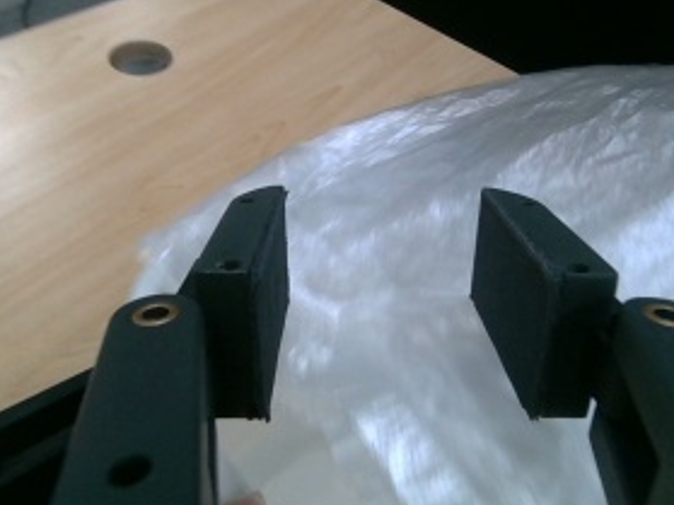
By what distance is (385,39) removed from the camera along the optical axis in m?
0.496

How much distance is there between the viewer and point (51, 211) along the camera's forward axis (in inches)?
12.59

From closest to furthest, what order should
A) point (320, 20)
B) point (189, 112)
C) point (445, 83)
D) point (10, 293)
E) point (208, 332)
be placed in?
point (208, 332)
point (10, 293)
point (189, 112)
point (445, 83)
point (320, 20)

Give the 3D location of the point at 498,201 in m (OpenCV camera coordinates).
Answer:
(0.032, -0.010, 0.103)

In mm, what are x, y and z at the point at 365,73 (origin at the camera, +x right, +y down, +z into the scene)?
(26, -158, 457)

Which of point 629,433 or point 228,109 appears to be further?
point 228,109

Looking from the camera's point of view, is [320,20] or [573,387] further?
[320,20]

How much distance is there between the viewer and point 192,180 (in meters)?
0.351

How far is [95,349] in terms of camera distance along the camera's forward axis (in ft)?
0.890

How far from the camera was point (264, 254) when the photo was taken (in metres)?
0.087

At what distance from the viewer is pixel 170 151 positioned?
1.199 ft

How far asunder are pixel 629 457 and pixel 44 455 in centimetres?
7.6

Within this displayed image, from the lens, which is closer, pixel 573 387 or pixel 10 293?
pixel 573 387

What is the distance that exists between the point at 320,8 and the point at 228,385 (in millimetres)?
504

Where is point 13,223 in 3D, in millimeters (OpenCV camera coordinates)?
(-190, -17, 310)

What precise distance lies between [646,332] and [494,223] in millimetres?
39

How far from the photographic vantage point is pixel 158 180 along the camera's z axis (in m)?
0.347

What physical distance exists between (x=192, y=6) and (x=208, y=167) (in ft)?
0.710

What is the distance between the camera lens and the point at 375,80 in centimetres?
45.3

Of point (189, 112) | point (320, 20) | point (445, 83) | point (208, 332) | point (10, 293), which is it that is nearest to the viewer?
point (208, 332)

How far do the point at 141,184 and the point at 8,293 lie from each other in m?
0.101

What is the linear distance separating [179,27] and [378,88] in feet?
0.601

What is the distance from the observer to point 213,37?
45.9 centimetres
